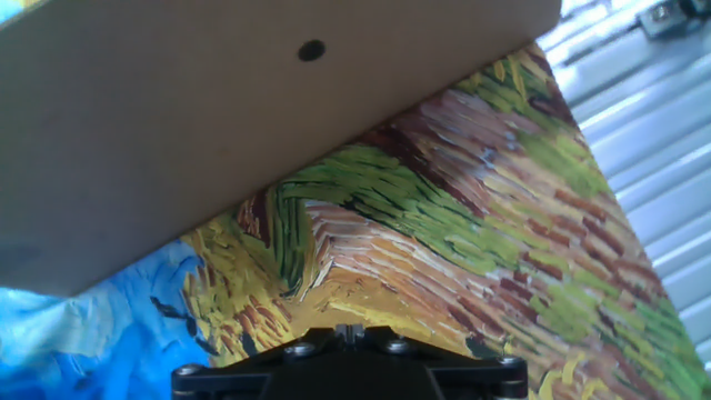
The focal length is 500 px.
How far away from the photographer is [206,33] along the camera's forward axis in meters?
0.32

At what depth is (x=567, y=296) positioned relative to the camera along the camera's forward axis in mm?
512

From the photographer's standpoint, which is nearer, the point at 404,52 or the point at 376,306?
the point at 404,52

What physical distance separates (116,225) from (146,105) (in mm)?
154

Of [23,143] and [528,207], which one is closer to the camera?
[23,143]

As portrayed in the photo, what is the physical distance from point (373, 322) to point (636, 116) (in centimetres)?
33.6

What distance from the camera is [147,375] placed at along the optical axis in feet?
1.74

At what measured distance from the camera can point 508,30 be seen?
47.0 cm

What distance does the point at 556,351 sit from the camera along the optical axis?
1.690ft

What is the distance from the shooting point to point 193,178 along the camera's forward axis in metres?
0.45

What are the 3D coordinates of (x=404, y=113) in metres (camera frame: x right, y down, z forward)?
(0.047, -0.082, 0.506)

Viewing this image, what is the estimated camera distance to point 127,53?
12.20 inches

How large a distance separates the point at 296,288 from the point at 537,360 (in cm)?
25.8

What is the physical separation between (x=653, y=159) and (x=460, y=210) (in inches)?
7.81

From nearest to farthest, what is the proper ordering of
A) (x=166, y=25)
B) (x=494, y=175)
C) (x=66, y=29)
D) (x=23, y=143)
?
1. (x=66, y=29)
2. (x=166, y=25)
3. (x=23, y=143)
4. (x=494, y=175)

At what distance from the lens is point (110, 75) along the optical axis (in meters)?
0.32

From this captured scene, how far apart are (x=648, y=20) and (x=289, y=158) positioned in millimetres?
378

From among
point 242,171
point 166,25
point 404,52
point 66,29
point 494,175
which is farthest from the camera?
point 494,175

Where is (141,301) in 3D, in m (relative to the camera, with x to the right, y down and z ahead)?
(-0.227, 0.111, 0.526)

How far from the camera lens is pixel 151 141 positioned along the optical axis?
15.10 inches

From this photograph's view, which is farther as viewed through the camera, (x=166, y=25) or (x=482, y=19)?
(x=482, y=19)

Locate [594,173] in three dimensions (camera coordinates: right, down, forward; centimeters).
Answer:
(23.7, -2.1, 50.6)

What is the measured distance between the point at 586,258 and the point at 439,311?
0.16 meters
